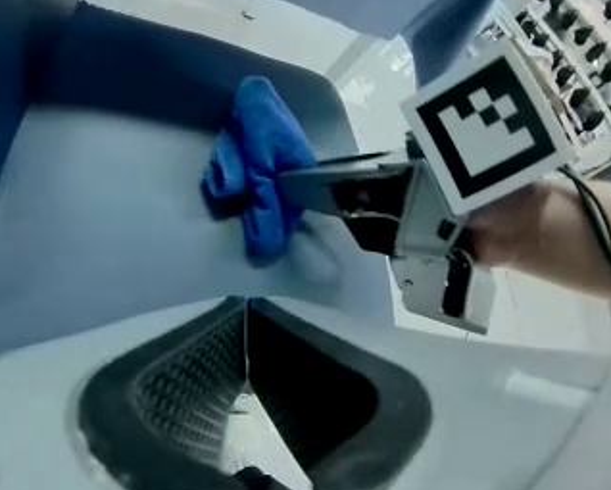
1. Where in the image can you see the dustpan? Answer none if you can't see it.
none
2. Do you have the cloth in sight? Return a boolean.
True
